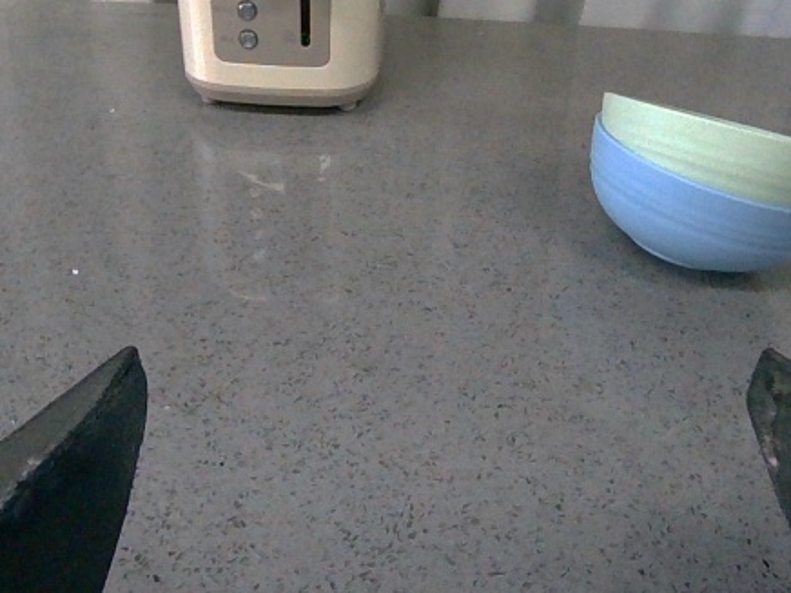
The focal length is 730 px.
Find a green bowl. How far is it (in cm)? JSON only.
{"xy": [759, 165], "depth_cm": 32.8}
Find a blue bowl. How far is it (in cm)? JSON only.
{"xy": [693, 225], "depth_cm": 34.5}
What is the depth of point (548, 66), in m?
0.68
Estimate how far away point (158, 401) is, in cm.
30.9
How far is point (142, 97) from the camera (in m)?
0.58
